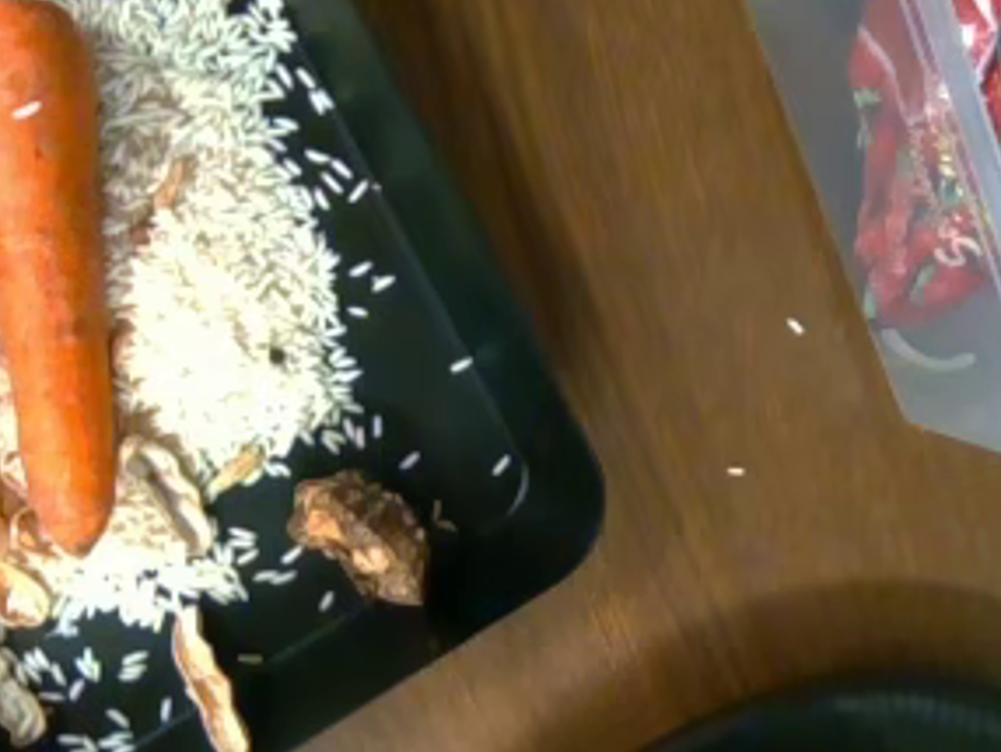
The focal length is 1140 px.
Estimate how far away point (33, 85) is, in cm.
25.2
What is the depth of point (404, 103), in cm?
28.6
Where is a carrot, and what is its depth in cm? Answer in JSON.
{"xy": [15, 54], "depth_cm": 24.9}
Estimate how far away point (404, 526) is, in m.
0.31
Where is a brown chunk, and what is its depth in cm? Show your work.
Pixel: (358, 526)
Opposite edges: (303, 484), (422, 576)
Size in the image = √((422 - 303)² + (576 - 484)²) = 150 px
Physical size ≈ 4.1 cm
Distance from the camera = focal length × physical size / size in the image = 1140 × 4.1 / 150 = 31.2 cm
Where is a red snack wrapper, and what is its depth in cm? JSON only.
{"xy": [918, 236], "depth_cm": 31.1}
